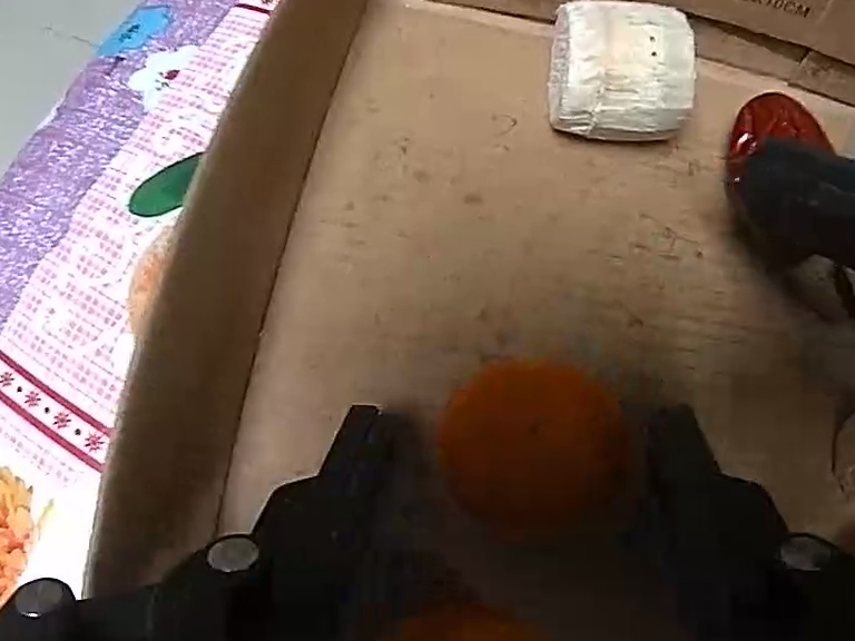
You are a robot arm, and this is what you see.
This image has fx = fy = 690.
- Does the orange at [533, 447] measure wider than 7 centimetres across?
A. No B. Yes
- A.
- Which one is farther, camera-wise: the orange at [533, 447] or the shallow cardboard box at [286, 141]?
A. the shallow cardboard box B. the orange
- A.
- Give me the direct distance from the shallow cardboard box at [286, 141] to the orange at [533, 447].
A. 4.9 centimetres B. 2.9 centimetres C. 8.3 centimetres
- C.
